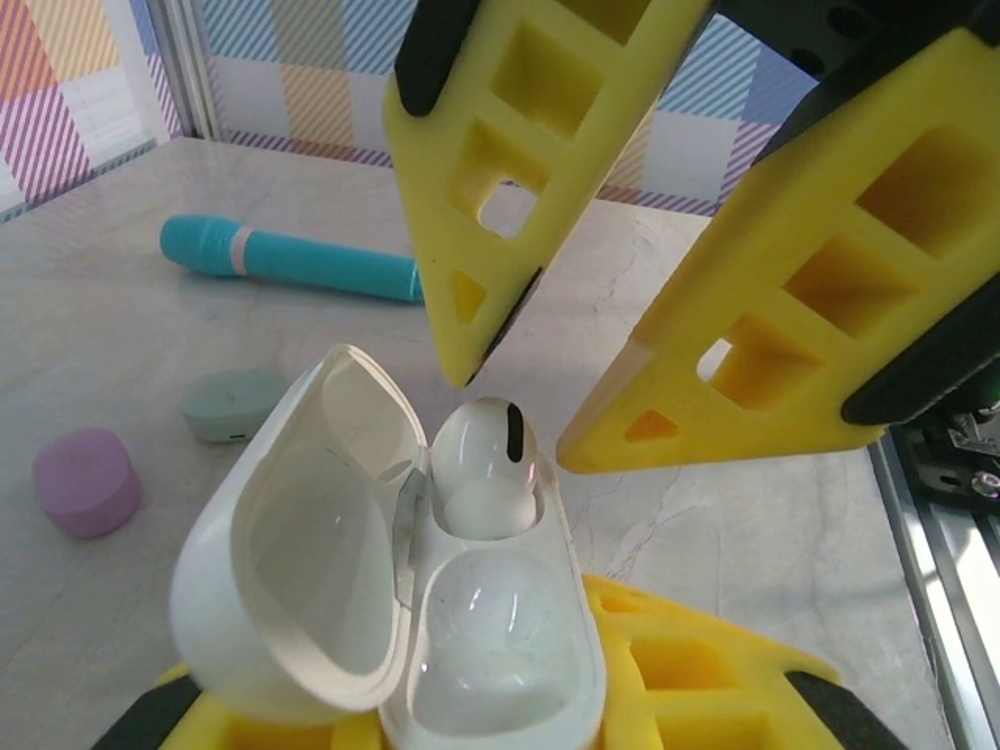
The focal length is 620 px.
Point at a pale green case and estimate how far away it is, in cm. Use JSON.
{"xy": [232, 403], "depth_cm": 34.1}
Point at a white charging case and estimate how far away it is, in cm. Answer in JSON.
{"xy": [469, 672], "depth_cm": 6.6}
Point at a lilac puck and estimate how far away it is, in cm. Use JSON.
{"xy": [86, 482], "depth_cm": 29.4}
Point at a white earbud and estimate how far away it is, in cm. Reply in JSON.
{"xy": [482, 461], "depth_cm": 8.7}
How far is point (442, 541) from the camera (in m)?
0.081
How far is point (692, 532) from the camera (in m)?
0.319
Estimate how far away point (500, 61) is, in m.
0.065
